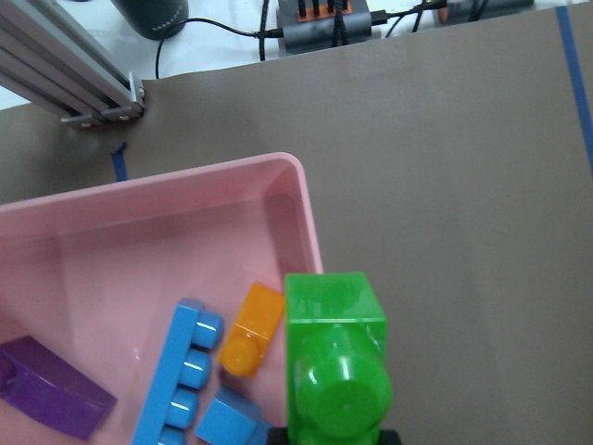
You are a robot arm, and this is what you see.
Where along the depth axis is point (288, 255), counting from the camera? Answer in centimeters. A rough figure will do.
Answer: 36
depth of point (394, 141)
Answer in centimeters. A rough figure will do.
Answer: 37
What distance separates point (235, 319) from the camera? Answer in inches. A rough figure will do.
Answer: 14
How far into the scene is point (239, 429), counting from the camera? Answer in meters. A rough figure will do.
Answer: 0.32
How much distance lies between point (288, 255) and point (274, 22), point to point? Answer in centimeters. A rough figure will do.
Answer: 29
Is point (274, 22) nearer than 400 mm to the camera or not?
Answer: no
